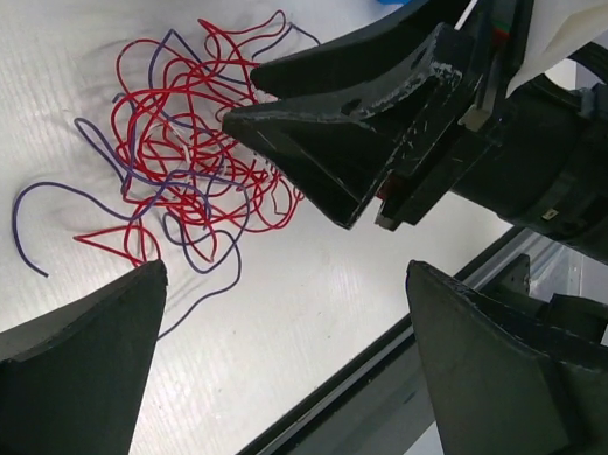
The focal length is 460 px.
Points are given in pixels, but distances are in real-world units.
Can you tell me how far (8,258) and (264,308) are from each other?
0.575 feet

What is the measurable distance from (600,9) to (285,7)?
219 mm

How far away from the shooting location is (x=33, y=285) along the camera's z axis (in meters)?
0.234

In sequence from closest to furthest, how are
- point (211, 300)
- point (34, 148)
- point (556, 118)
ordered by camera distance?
point (556, 118) → point (34, 148) → point (211, 300)

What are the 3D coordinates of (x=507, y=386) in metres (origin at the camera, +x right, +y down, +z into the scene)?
(0.036, 0.028, 0.082)

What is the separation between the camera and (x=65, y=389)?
83mm

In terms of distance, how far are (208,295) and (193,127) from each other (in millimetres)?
111

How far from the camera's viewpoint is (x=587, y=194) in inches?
6.84

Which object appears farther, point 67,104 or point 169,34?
point 169,34

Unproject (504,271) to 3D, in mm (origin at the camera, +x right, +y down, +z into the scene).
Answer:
(255, 55, 589)

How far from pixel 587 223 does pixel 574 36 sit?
8.1 centimetres

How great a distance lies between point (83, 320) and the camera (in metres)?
0.092

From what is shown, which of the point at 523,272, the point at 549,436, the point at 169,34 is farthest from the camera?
the point at 523,272

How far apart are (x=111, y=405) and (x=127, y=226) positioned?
0.172 meters

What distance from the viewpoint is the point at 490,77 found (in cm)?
14.5

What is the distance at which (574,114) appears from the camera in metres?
0.173

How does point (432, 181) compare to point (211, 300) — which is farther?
point (211, 300)

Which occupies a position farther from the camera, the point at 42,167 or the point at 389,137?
the point at 42,167

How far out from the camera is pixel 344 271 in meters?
0.397

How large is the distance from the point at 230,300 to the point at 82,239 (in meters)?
0.113

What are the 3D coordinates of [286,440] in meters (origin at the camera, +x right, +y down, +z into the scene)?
(-0.015, 0.183, 0.396)

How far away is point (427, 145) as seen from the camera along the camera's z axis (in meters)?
0.159

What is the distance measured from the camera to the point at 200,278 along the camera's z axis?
0.988 ft
